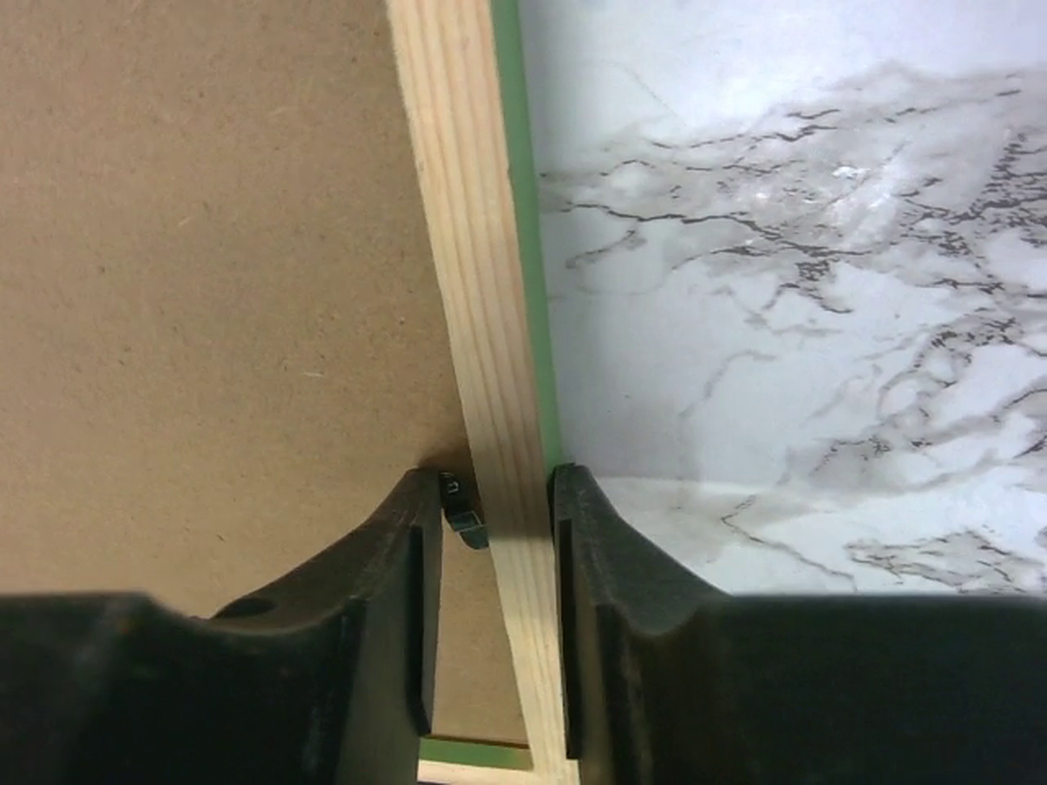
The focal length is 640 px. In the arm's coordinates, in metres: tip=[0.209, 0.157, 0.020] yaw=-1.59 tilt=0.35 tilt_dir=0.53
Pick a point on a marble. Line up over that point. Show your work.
Marble: pixel (797, 282)
Going straight down, the gripper lands at: (501, 480)
Gap right in the image ≈ 0.056 m
Gap up in the image ≈ 0.049 m
Image right, in the arm's axes = (cos(yaw), sin(yaw)) = (cos(-1.59), sin(-1.59)) = (-0.019, -1.000)
Image up, in the arm's axes = (-sin(yaw), cos(yaw)) = (1.000, -0.019)
Move = gap right * image right + gap up * image up = 0.056 * (-0.019, -1.000) + 0.049 * (1.000, -0.019) = (0.048, -0.057) m
Goal = tip + move = (0.209, 0.157) + (0.048, -0.057) = (0.257, 0.100) m
Length of the move = sqrt(0.048^2 + (-0.057)^2) = 0.075 m
Lined up already (within 0.02 m)? 0.075 >= 0.02, so no
